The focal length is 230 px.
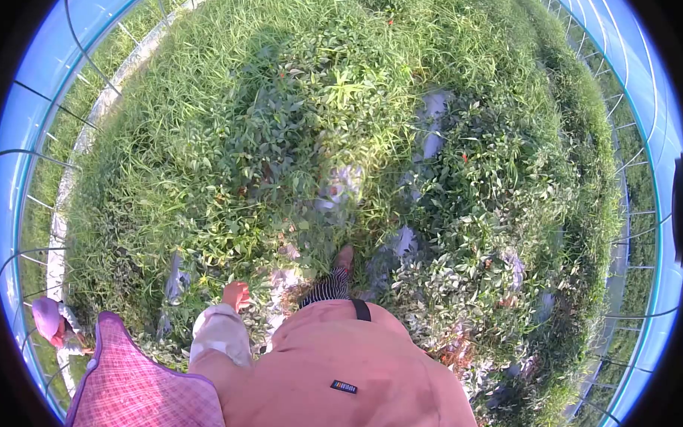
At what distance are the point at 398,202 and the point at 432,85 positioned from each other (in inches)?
40.45

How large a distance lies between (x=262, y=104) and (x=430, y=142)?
3.519ft

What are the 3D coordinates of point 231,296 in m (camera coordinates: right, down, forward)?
(-0.308, 0.235, 0.562)

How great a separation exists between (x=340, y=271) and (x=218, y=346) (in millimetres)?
946

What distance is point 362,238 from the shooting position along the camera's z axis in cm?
125.7

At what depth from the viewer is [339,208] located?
1.248 metres

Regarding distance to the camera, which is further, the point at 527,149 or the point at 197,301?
the point at 527,149

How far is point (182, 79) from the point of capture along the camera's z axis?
1053 mm

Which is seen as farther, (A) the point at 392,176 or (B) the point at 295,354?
(A) the point at 392,176

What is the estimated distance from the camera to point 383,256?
1233 millimetres

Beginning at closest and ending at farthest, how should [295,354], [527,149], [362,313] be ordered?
[295,354]
[362,313]
[527,149]

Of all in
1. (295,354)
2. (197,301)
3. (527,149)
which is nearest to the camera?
(295,354)

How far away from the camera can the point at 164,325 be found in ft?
2.768

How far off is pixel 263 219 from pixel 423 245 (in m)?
0.851

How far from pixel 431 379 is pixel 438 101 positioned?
1.724 meters

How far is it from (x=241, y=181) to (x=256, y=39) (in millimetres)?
1011

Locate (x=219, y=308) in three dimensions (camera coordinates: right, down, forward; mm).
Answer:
(-283, 222, 446)

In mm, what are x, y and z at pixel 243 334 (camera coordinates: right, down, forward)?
(-225, 280, 438)

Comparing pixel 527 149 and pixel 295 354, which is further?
pixel 527 149

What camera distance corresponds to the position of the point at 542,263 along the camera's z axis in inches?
49.33

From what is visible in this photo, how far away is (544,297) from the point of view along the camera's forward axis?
123.2cm

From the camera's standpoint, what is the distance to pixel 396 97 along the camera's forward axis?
141.6 cm

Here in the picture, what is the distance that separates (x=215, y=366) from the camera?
0.210 meters
